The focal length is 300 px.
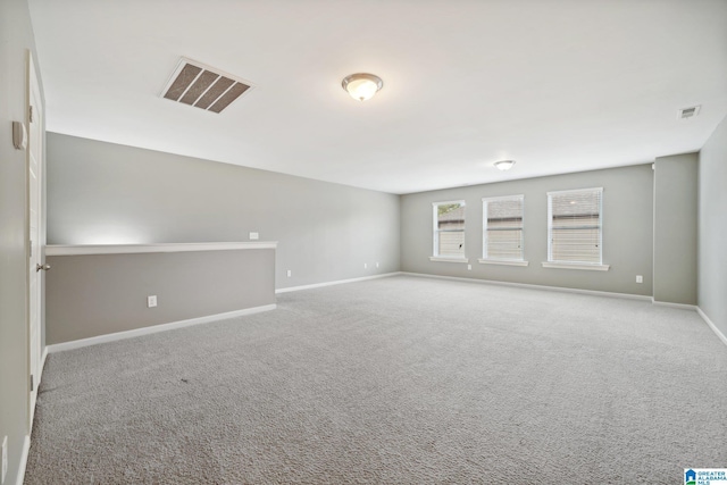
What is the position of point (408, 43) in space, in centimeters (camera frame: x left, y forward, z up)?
(-31, 207, 136)

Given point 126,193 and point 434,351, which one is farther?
point 126,193

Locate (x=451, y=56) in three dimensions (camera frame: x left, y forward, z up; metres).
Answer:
(-0.64, 2.21, 1.36)

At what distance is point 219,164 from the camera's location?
538 cm

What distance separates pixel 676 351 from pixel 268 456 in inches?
152

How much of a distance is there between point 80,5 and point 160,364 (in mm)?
2638

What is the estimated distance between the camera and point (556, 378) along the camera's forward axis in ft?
7.89

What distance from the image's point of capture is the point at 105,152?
422 centimetres

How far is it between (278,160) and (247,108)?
2119 mm

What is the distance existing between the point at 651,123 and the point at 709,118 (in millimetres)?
533

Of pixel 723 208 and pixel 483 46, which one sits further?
pixel 723 208

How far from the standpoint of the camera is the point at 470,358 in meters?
2.81

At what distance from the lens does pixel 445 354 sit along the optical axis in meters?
2.89

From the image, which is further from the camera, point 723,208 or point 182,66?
point 723,208

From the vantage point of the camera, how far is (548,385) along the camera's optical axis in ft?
7.53

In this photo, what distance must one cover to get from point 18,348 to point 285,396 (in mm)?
1422

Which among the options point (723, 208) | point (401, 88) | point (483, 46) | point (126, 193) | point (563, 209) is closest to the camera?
point (483, 46)

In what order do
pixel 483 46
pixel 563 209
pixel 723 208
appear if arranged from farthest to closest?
pixel 563 209 → pixel 723 208 → pixel 483 46

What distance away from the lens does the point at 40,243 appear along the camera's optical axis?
252cm

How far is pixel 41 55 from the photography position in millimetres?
2211

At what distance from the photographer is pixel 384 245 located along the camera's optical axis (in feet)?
28.4

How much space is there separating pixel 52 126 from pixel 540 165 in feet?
23.5

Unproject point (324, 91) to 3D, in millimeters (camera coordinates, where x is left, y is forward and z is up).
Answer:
(358, 2760, 1379)
